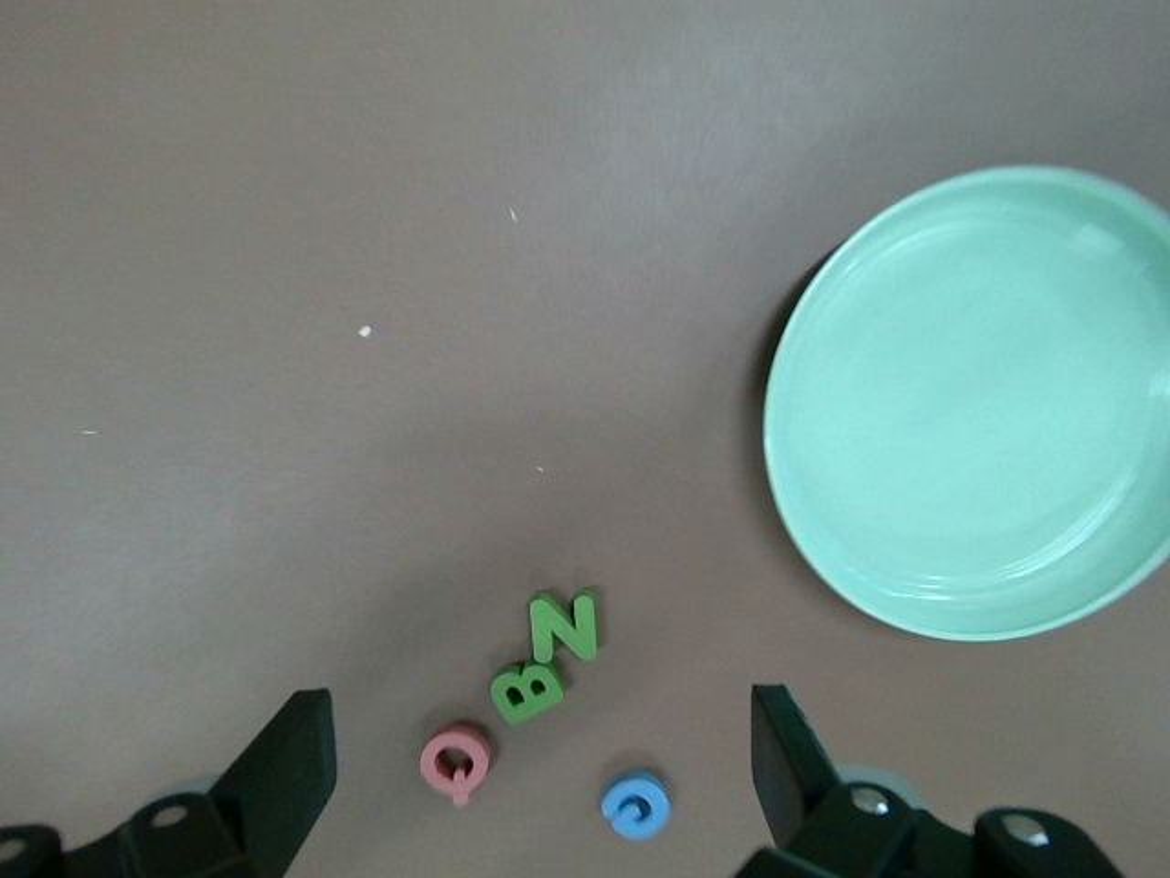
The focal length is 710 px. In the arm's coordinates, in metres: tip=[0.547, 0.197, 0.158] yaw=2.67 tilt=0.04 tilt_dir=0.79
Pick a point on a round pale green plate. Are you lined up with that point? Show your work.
Round pale green plate: pixel (969, 403)
Where the gripper would land: (566, 517)
Gap right in the image ≈ 0.181 m
Gap up in the image ≈ 0.052 m
Image right, in the arm's axes = (cos(yaw), sin(yaw)) = (cos(2.67), sin(2.67)) = (-0.891, 0.454)
Image up, in the arm's axes = (-sin(yaw), cos(yaw)) = (-0.454, -0.891)
Move = gap right × image right + gap up × image up = 0.181 × (-0.891, 0.454) + 0.052 × (-0.454, -0.891) = (-0.185, 0.036) m
New position = tip + move = (0.547, 0.197) + (-0.185, 0.036) = (0.362, 0.233) m
Length of the move = √((-0.185)² + 0.036²) = 0.188 m
Lined up (within 0.02 m)? 0.188 ≥ 0.02, so no
